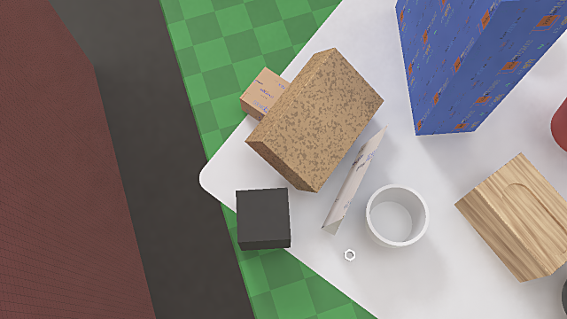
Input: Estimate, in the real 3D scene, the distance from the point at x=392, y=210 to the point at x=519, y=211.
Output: Approx. 11.3 cm.
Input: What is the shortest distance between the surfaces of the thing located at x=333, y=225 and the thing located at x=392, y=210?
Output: Approx. 1.4 cm.
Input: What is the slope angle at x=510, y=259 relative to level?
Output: Approx. 90°.
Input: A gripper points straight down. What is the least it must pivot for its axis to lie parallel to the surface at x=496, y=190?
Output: Approx. 90°.
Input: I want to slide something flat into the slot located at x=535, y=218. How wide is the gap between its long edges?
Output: Approx. 2.8 cm.
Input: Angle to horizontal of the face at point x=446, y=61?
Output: Approx. 90°.
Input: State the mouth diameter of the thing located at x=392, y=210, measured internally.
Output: Approx. 5.1 cm.
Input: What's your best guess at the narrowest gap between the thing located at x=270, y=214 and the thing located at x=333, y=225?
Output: Approx. 3.1 cm.
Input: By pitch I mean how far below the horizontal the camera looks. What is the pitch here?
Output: Approx. 72°.
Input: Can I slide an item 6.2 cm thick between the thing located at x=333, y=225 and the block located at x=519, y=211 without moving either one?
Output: Yep.
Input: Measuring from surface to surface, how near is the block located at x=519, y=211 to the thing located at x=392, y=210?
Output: Approx. 3.8 cm.
